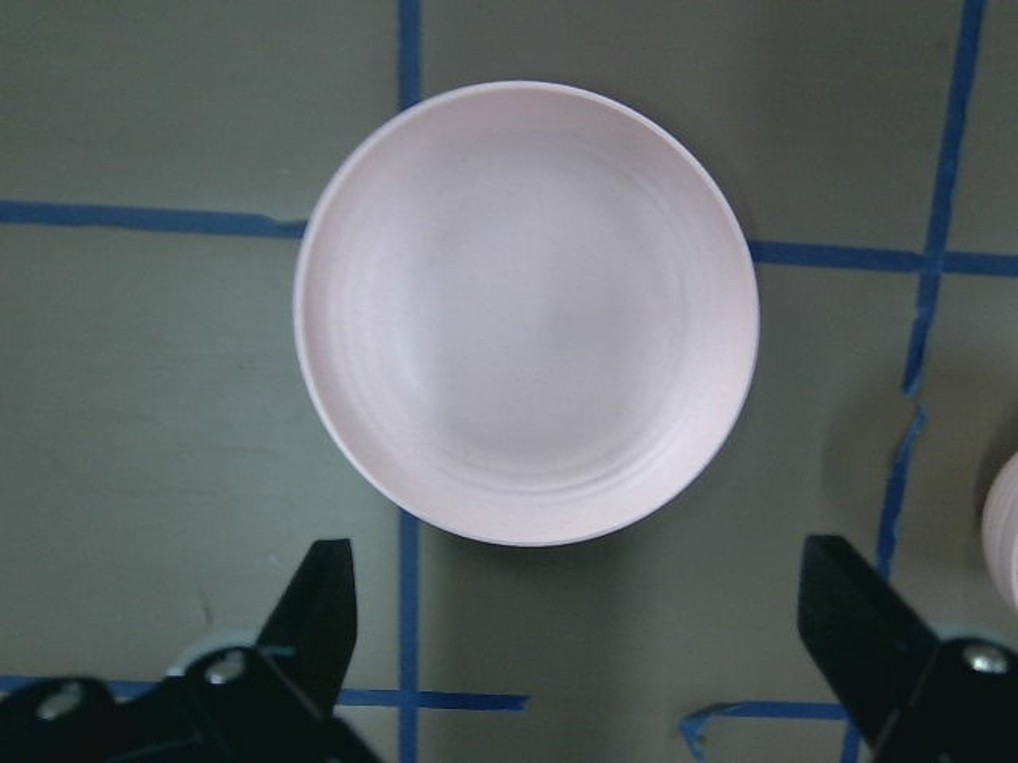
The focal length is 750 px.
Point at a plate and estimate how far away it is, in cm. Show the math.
Location: (528, 313)
Edge pixels: (526, 81), (526, 544)
Size in pixels = 544 - 81 = 463 px
Real size ~ 20.1 cm
Depth = focal length * real size / size in pixels = 750 * 20.1 / 463 = 32.6 cm
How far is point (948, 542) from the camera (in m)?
0.374
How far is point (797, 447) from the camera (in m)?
0.360
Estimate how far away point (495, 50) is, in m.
0.317
